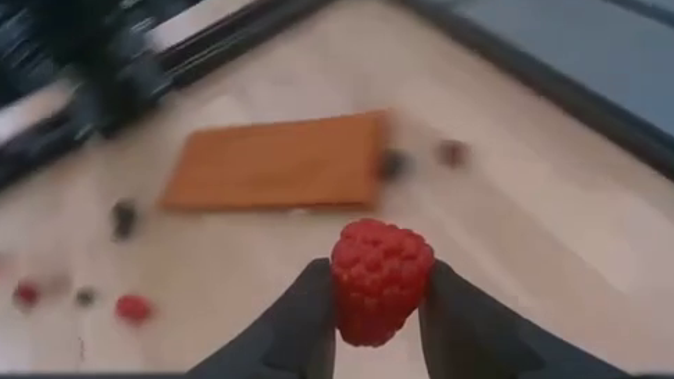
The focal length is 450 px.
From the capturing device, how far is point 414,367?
30.8 centimetres

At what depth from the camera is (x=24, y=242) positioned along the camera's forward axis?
0.502 meters

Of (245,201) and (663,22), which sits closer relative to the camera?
(245,201)

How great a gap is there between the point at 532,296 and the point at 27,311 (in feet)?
1.533

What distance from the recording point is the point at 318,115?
0.497 meters

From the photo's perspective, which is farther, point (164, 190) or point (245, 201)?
point (164, 190)

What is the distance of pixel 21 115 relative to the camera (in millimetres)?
673

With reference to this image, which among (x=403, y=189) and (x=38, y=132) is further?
(x=38, y=132)

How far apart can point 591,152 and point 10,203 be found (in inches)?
25.48

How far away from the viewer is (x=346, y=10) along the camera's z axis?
0.609 meters

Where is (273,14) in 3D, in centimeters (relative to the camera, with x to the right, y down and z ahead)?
(-8.8, -24.1, 62.9)

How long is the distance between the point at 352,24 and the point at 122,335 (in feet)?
1.462

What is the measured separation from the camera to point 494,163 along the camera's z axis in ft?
1.296

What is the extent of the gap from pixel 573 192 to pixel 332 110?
254 millimetres

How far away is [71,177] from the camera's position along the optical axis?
0.554m

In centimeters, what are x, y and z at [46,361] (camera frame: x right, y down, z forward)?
(-26.2, 15.6, 39.6)

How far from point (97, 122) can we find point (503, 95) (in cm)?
48.5

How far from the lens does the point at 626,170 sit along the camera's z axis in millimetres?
356

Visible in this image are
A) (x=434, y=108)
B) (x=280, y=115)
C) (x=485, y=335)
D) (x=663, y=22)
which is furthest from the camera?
(x=663, y=22)

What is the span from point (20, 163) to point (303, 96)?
1.234 ft

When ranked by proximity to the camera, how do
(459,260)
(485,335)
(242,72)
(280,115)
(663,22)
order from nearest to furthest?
1. (485,335)
2. (459,260)
3. (280,115)
4. (242,72)
5. (663,22)

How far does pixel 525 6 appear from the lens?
1899mm

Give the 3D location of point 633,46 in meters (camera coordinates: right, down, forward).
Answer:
(1.057, -0.510, 1.602)
